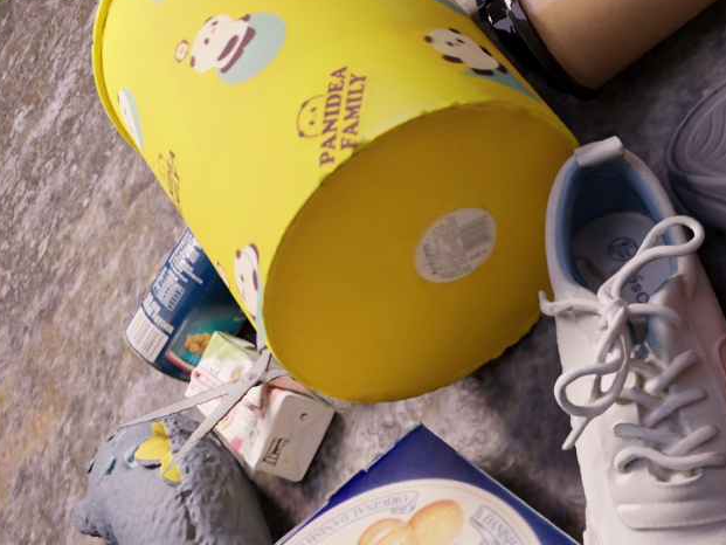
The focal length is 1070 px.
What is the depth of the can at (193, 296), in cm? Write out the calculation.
Endpoints: (135, 353), (219, 275)
Real size ~ 8.5 cm
Apparent size = sqrt((219 - 135)**2 + (353 - 275)**2) = 115 px
Depth = focal length * real size / apparent size = 1070 * 8.5 / 115 = 79.1 cm
